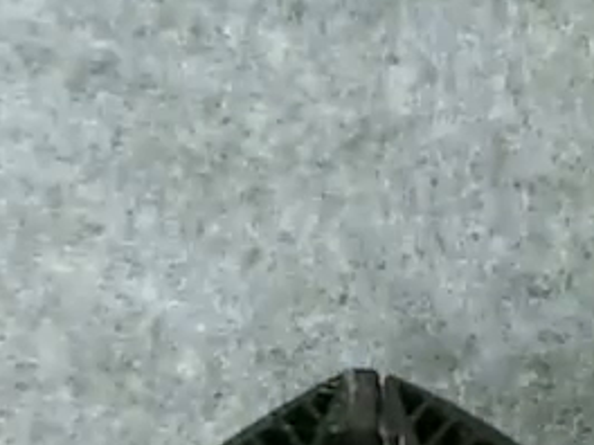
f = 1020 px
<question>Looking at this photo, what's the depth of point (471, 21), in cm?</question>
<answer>It's roughly 15.5 cm from the lens.</answer>
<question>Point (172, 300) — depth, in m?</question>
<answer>0.157 m, roughly.</answer>
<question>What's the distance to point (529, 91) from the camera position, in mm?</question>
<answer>Around 153 mm.</answer>
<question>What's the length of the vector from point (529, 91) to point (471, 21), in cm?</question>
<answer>Roughly 1.4 cm.</answer>
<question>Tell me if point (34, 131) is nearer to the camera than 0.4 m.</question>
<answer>yes</answer>
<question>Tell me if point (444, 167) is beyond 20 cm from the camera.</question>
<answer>no</answer>
